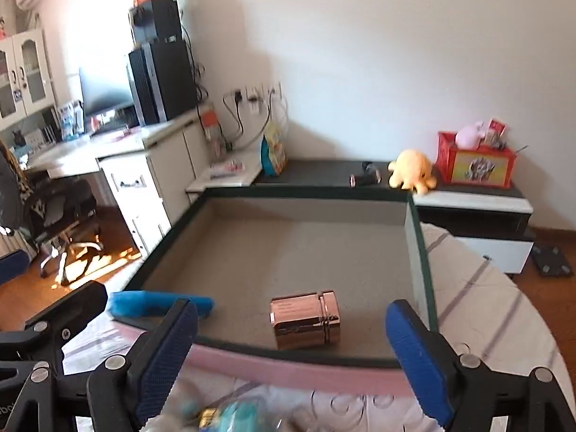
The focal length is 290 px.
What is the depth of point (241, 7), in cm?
103.7
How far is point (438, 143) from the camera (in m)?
1.185
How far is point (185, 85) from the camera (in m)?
1.173
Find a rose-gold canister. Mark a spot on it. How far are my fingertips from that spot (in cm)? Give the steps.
Where the fingertips would meet: at (292, 308), depth: about 12.9 cm
Rose-gold canister: at (304, 320), depth: about 21.2 cm
Ahead = object depth - fingertip depth = 21.2 - 12.9 = 8.3 cm
Right of the fingertips: about 1.0 cm
Down from the fingertips: about 3.4 cm
Straight-line distance = sqrt(ahead^2 + right^2 + down^2) = sqrt(8.3^2 + 1.0^2 + 3.4^2) = 9.0 cm
